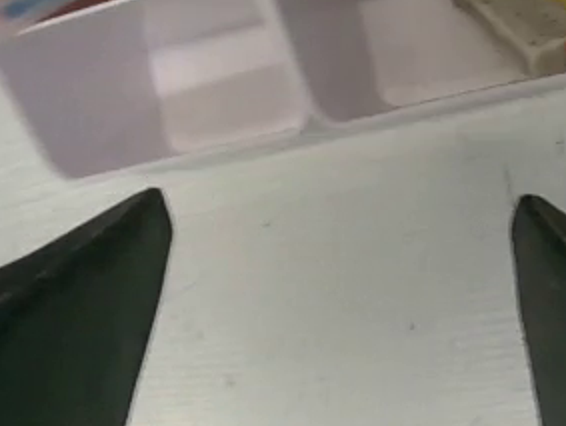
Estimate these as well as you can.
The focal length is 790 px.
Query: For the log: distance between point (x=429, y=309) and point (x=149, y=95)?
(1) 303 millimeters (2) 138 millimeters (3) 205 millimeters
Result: 2
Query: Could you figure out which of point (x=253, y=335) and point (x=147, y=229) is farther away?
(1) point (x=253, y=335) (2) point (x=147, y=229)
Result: 1
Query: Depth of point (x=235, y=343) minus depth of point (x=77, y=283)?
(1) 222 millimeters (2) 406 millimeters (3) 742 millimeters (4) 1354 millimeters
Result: 1
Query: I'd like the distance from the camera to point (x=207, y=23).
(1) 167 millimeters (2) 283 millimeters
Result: 2
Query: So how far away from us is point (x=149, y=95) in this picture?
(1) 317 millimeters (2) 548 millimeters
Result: 1
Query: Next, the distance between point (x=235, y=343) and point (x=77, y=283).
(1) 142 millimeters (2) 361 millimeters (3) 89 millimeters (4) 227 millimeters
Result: 4
